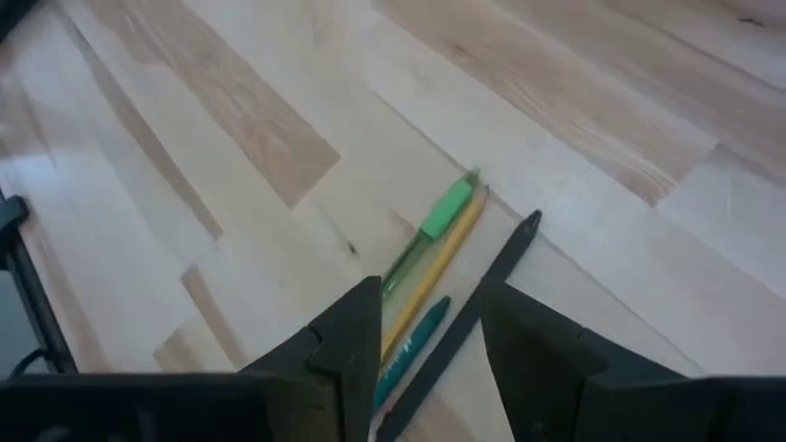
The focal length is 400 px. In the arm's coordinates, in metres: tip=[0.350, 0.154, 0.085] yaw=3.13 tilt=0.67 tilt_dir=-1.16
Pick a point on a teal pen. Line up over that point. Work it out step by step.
Teal pen: at (412, 338)
Going straight down, the gripper lands at: (477, 307)
Gap right in the image ≈ -0.034 m
Gap up in the image ≈ -0.015 m
Image right, in the arm's axes = (cos(yaw), sin(yaw)) = (cos(3.13), sin(3.13)) = (-1.000, 0.012)
Image up, in the arm's axes = (-sin(yaw), cos(yaw)) = (-0.012, -1.000)
Move = gap right · image right + gap up · image up = -0.034 · (-1.000, 0.012) + (-0.015) · (-0.012, -1.000) = (0.034, 0.015) m
Target = tip + move = (0.350, 0.154) + (0.034, 0.015) = (0.384, 0.169) m
Length of the move = √(0.034² + 0.015²) = 0.037 m
Lined up before the move (within 0.02 m)? 0.037 ≥ 0.02, so no
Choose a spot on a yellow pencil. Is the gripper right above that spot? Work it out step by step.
Yellow pencil: at (432, 273)
Going straight down, the gripper lands at: (477, 307)
Gap right in the image ≈ -0.022 m
Gap up in the image ≈ 0.018 m
Image right, in the arm's axes = (cos(yaw), sin(yaw)) = (cos(3.13), sin(3.13)) = (-1.000, 0.012)
Image up, in the arm's axes = (-sin(yaw), cos(yaw)) = (-0.012, -1.000)
Move = gap right · image right + gap up · image up = -0.022 · (-1.000, 0.012) + 0.018 · (-0.012, -1.000) = (0.022, -0.018) m
Target = tip + move = (0.350, 0.154) + (0.022, -0.018) = (0.372, 0.136) m
Length of the move = √(0.022² + (-0.018)²) = 0.028 m
Lined up (within 0.02 m)? 0.028 ≥ 0.02, so no
